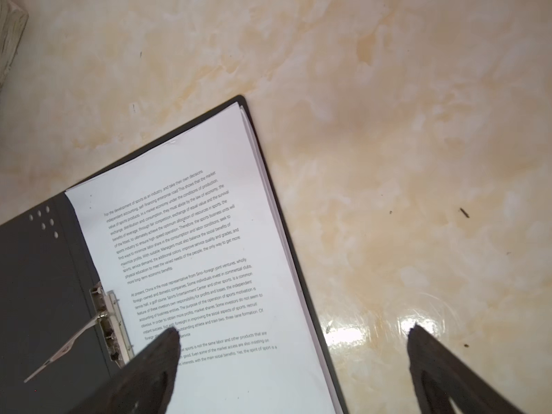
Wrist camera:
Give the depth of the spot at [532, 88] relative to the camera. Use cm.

14.3 cm.

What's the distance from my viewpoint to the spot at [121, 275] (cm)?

25.6 cm.

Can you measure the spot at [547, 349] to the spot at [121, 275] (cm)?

37.0 cm.

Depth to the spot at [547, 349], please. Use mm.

149 mm.

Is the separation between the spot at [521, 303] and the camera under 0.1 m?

No.

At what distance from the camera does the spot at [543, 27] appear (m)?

0.140 m.

